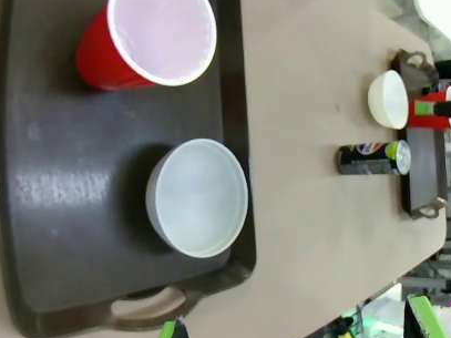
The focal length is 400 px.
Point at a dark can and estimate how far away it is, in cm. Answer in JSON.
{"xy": [364, 159], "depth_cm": 62.6}
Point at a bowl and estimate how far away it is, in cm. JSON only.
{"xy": [196, 188], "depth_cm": 43.2}
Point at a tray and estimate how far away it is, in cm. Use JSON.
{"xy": [78, 150], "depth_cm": 34.6}
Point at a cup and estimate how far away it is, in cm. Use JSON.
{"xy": [152, 37], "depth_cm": 35.2}
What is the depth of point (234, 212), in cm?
43.2
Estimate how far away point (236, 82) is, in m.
0.48
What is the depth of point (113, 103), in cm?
37.7
